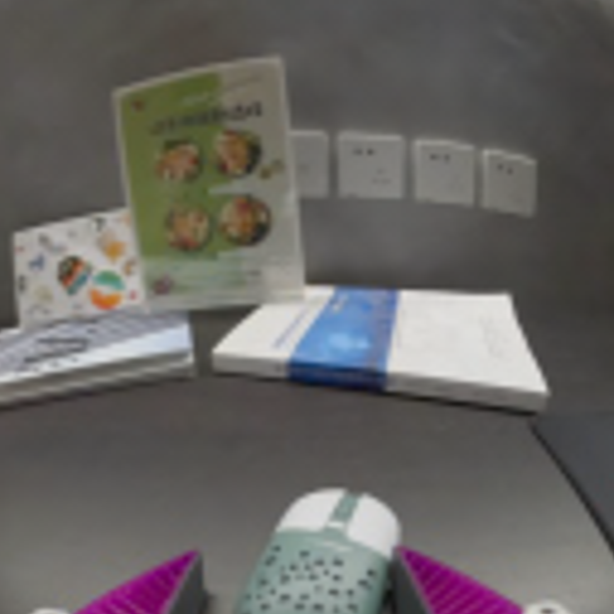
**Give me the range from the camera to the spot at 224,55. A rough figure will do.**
Depth: 50 centimetres.

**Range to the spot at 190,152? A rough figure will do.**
I'd say 47 centimetres.

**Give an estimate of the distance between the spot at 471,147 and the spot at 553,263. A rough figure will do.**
22 centimetres or so.

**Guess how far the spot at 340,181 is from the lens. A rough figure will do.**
Depth: 55 centimetres.

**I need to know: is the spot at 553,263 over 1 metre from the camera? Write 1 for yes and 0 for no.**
0

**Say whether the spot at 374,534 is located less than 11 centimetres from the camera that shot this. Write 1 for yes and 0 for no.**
0

